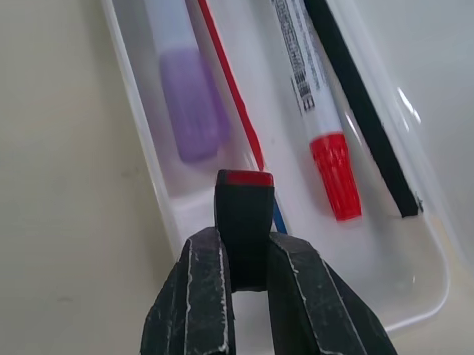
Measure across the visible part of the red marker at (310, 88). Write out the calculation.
True size ≈ 1.2 cm
Edges: (296, 92), (327, 84)
Size in pixels = √((327 − 296)² + (92 − 84)²) = 32 px
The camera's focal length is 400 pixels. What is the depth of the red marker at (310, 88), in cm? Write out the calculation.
Depth = focal length × true size ÷ size in pixels = 400 × 1.2 ÷ 32 = 15.0 cm
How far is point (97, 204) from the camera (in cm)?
14.5
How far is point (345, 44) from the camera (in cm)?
15.3
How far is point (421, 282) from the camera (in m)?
0.141
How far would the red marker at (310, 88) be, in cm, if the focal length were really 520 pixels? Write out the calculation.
Depth = focal length × true size ÷ size in pixels = 520 × 1.2 ÷ 32 = 19.5 cm
